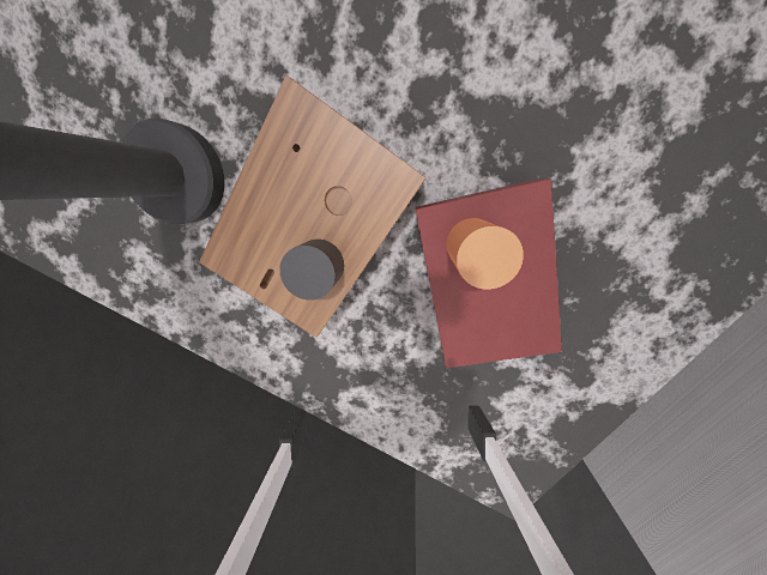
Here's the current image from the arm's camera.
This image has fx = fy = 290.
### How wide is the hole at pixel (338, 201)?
0.022 m

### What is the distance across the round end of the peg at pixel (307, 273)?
0.041 m

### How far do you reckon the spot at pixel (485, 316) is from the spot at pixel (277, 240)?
0.187 m

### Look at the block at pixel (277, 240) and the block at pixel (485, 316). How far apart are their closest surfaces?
0.007 m

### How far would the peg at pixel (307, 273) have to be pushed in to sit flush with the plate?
0.031 m

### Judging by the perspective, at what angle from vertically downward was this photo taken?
19°

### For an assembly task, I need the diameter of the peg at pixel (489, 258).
0.039 m

